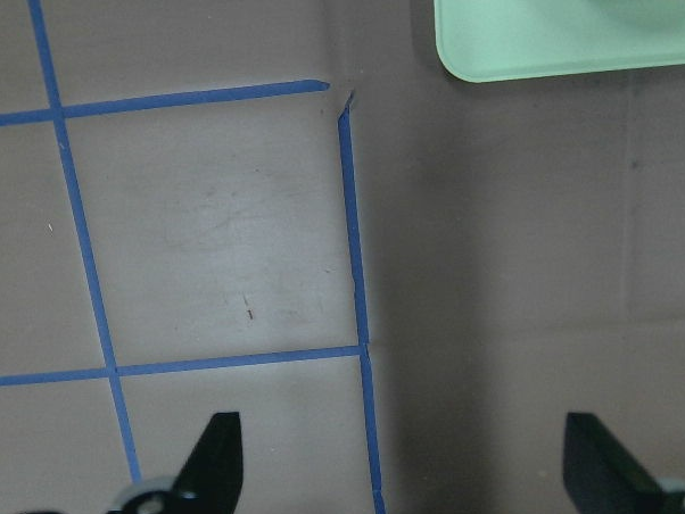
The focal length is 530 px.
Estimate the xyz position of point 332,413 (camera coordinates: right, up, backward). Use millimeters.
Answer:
(-9, -148, -498)

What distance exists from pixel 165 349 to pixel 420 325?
234 mm

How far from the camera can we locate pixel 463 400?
0.495 metres

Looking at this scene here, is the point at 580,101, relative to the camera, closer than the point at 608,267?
Yes

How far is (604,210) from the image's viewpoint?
457 millimetres

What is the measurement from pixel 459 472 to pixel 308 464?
146 millimetres

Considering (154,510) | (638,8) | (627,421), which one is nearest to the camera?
(154,510)

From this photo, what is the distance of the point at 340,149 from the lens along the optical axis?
44.7 centimetres

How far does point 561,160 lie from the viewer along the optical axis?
17.63 inches

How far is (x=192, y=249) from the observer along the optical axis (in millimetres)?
465

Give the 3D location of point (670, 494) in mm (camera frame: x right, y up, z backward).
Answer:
(67, -49, -107)

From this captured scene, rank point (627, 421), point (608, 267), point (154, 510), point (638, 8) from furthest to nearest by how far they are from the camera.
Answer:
point (627, 421) > point (608, 267) > point (638, 8) > point (154, 510)

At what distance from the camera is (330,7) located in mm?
423

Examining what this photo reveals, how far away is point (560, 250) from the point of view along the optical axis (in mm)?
464

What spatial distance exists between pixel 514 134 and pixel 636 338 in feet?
0.724

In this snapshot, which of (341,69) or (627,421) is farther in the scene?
(627,421)

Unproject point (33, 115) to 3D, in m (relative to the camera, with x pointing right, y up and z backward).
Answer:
(-0.258, 0.118, -0.442)

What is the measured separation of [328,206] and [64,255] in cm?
23.7

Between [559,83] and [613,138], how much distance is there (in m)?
0.067

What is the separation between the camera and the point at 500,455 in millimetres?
507

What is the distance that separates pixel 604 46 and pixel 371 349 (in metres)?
0.322

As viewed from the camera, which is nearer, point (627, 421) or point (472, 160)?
point (472, 160)

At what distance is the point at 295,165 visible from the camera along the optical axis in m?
0.449
